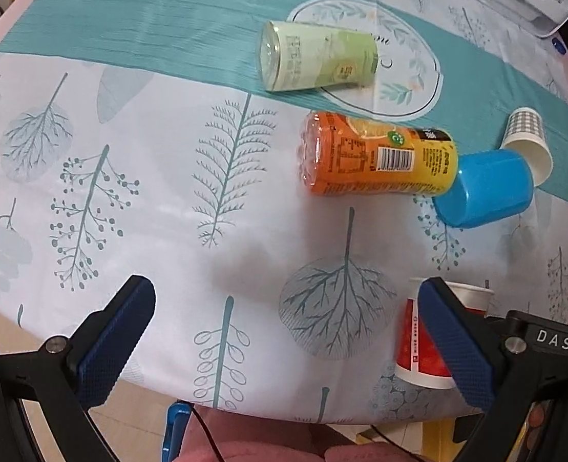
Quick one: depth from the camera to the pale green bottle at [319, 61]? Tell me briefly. 24.6 cm from the camera.
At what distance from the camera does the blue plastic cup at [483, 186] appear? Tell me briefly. Roughly 24.4 cm from the viewpoint.
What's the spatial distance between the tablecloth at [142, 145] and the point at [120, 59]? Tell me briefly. Somewhere around 11.7 cm.
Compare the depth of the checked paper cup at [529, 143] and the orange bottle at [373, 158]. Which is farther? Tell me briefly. It's the checked paper cup.
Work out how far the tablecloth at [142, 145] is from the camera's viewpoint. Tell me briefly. Approximately 25.9 cm.
